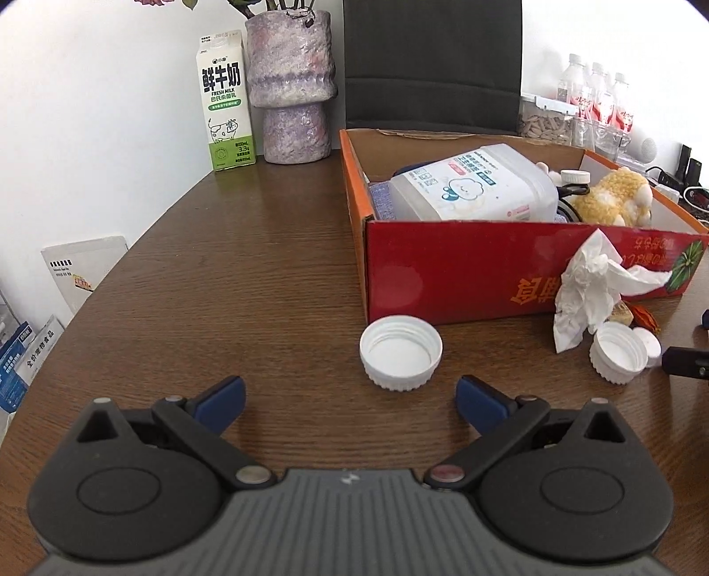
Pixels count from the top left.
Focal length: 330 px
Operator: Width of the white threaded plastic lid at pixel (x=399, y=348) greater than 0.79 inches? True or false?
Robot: True.
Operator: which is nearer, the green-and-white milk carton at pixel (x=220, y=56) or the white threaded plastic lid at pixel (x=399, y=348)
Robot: The white threaded plastic lid.
